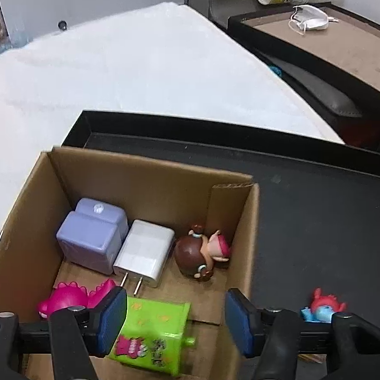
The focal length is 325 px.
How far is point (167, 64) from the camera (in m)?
0.457
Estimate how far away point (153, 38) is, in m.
0.502
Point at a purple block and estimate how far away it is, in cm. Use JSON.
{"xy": [91, 240], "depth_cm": 23.8}
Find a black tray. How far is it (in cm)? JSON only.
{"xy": [339, 233], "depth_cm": 29.6}
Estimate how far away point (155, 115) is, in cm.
33.8
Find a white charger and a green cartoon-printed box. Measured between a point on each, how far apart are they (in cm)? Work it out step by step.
White charger: at (143, 259), depth: about 25.5 cm
Green cartoon-printed box: at (154, 338), depth: about 19.8 cm
Offset in the image plane: about 4.5 cm
Depth offset = 25.5 - 19.8 = 5.7 cm
Straight-line distance = sqrt(offset in the image plane^2 + depth offset^2) = sqrt(4.5^2 + 5.7^2) = 7.3 cm
